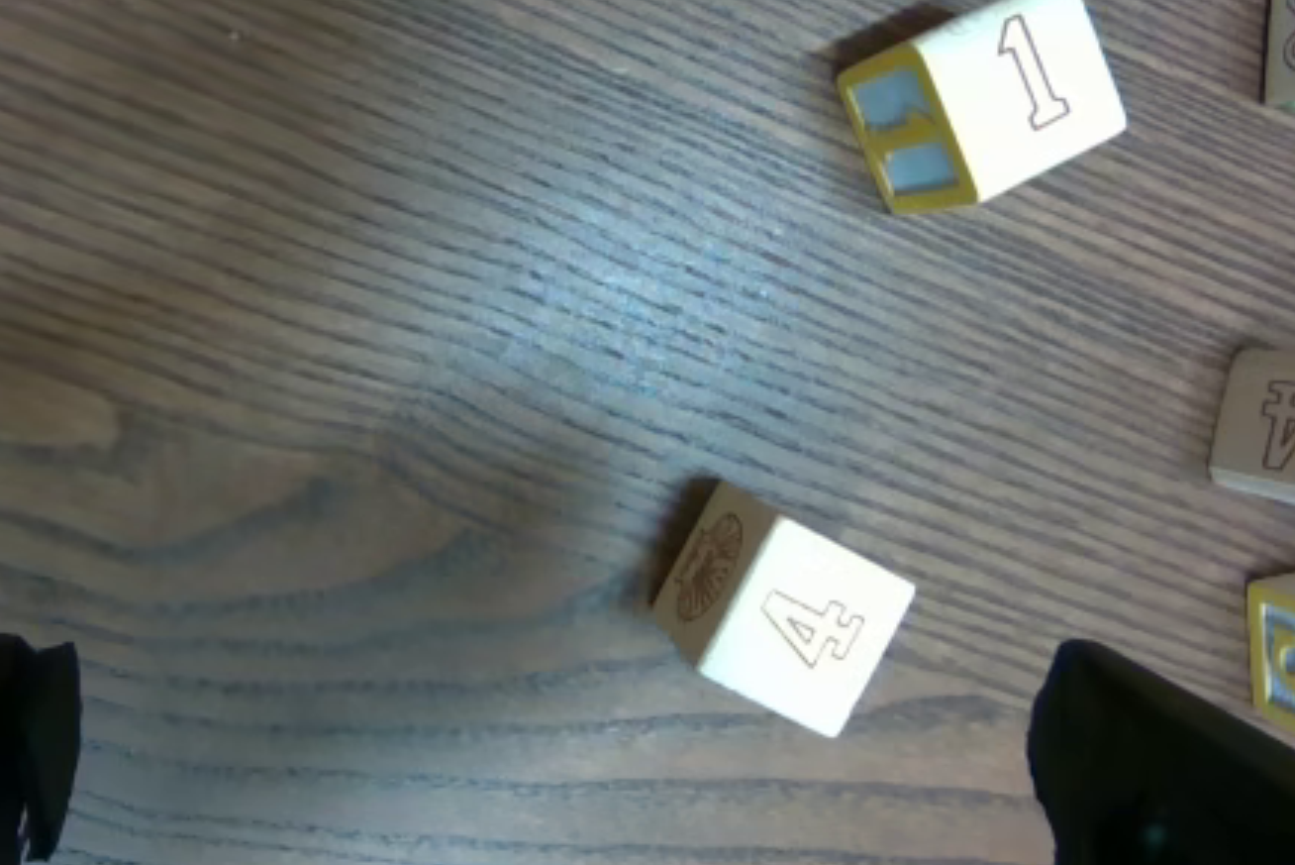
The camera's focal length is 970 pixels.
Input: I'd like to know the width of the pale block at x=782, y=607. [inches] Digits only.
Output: 1.5
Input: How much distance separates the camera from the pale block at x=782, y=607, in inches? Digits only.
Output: 6.4
